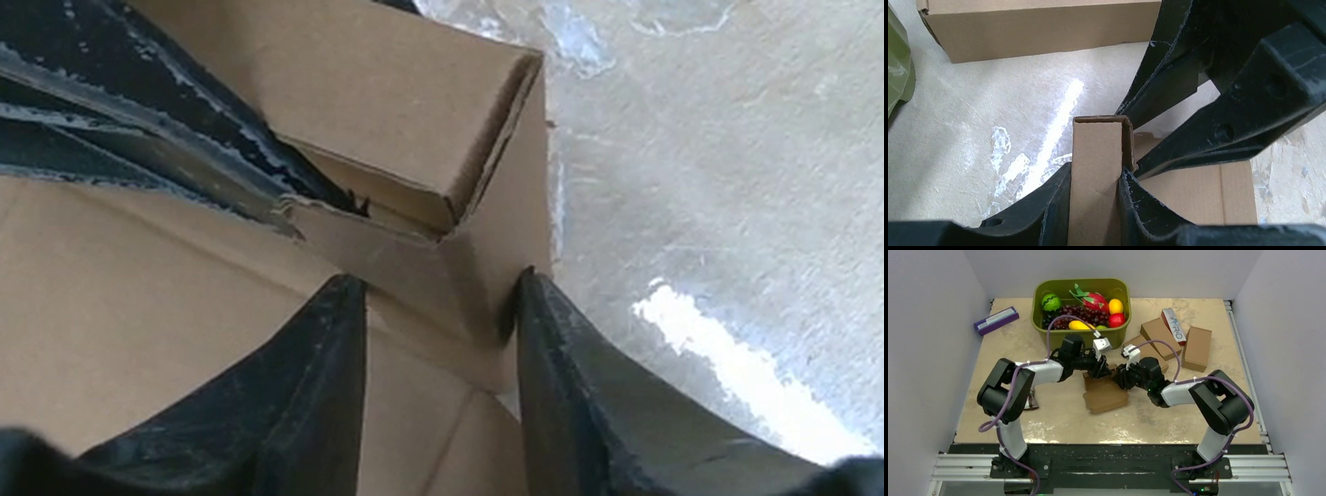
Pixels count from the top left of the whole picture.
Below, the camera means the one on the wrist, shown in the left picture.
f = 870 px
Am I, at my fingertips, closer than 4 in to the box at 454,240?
Yes
